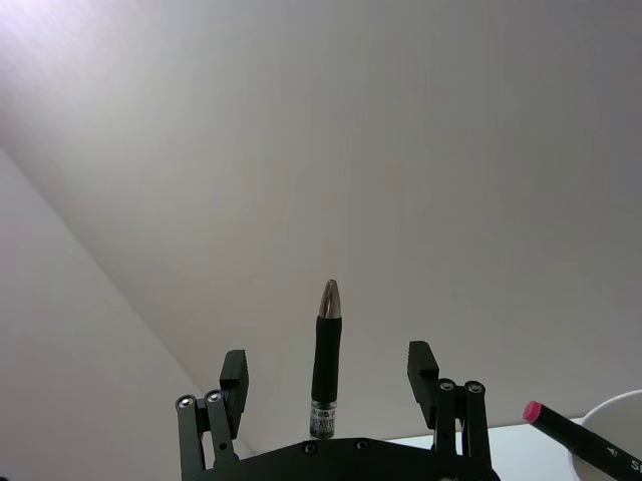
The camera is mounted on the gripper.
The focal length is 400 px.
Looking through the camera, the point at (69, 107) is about 587 millimeters away.
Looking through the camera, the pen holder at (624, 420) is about 257 millimeters away.
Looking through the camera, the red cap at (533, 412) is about 254 millimeters away.
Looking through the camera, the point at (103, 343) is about 710 millimeters away.
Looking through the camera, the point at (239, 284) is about 601 millimeters away.
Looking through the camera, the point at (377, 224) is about 425 millimeters away.
